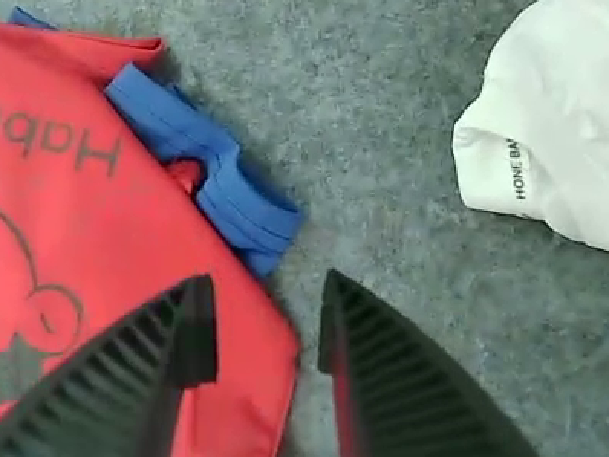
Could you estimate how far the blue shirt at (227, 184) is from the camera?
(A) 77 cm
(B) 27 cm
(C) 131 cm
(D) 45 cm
B
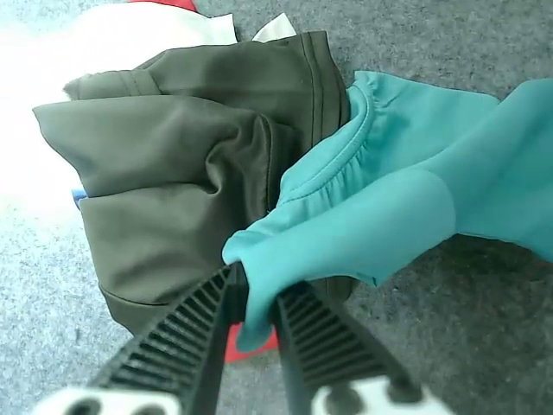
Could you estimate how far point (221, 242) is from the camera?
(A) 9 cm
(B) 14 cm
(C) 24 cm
C
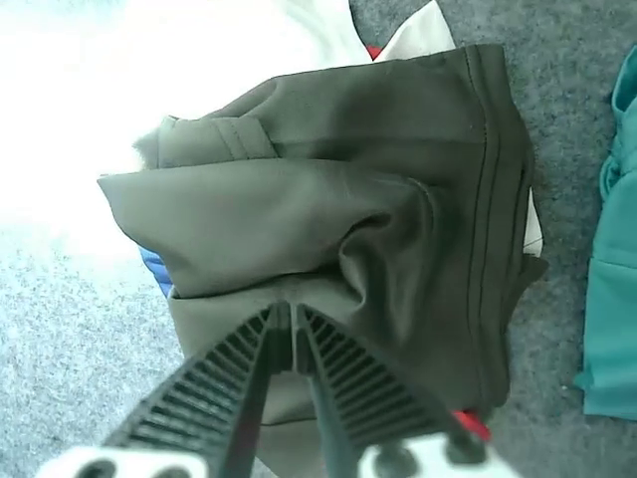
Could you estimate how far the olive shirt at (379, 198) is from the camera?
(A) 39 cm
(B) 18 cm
B
